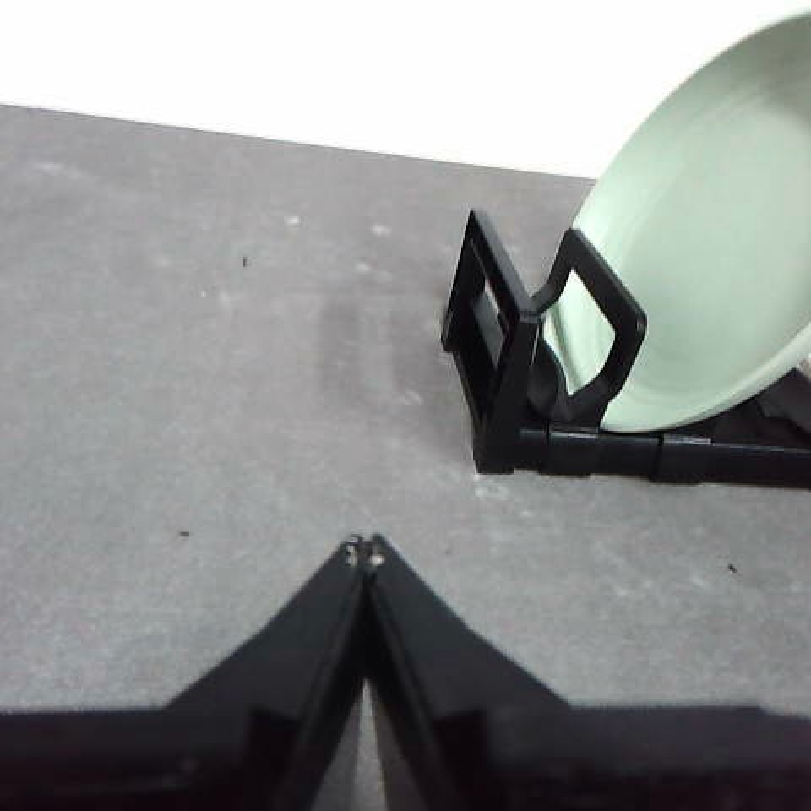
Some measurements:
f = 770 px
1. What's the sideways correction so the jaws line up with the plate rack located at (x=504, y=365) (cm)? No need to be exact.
right by 6 cm
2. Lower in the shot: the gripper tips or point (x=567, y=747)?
point (x=567, y=747)
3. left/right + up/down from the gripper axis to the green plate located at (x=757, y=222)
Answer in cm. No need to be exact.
right by 17 cm, then up by 3 cm
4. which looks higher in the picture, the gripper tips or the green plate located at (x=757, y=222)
the green plate located at (x=757, y=222)
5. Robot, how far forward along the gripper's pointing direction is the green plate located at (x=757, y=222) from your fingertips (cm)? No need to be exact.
roughly 23 cm
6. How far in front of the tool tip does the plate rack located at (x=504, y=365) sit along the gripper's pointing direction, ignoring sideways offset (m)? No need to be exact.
roughly 0.18 m
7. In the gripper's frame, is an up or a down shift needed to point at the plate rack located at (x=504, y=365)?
down
